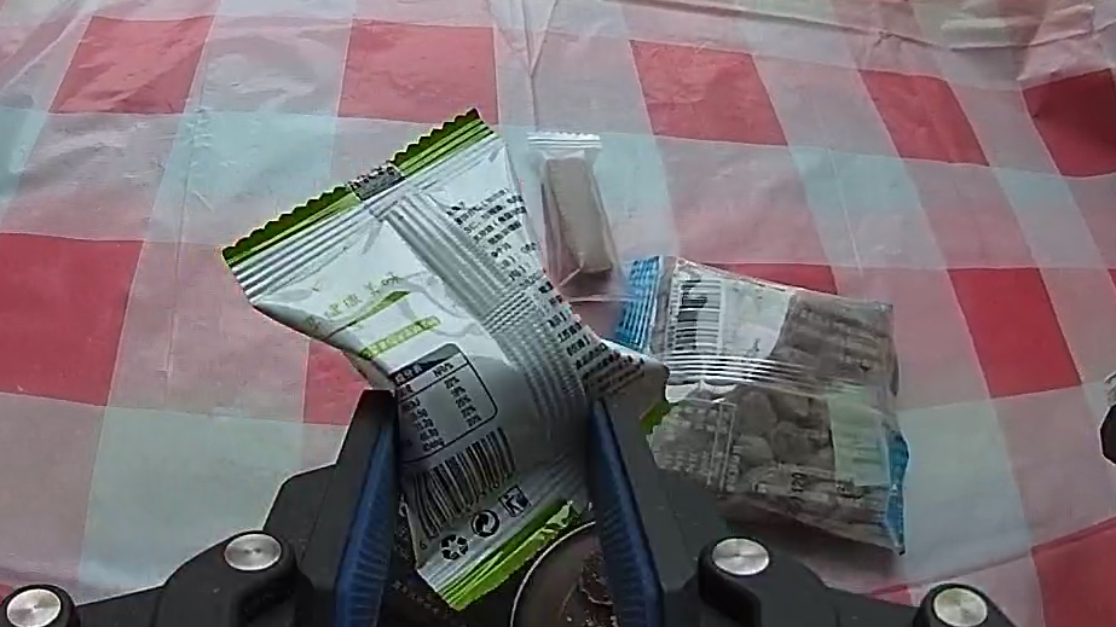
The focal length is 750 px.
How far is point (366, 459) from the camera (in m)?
0.10
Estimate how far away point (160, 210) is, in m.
0.22
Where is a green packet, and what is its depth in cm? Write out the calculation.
Pixel: (406, 266)
Edge pixels: (358, 178), (574, 522)
Apparent size = √((574 - 358)² + (522 - 178)²) = 406 px
True size ≈ 7.3 cm
Distance from the camera = focal length · true size / apparent size = 750 · 7.3 / 406 = 13.5 cm
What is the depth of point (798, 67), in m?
0.30
